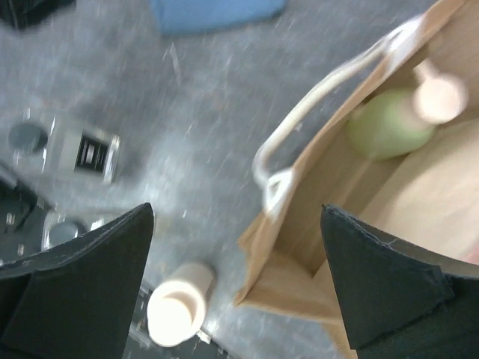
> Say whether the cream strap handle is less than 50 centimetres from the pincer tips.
yes
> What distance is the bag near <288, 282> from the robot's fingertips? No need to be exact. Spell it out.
sixteen centimetres
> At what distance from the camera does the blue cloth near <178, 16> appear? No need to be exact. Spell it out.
forty-seven centimetres
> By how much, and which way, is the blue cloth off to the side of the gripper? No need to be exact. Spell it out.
left ten centimetres
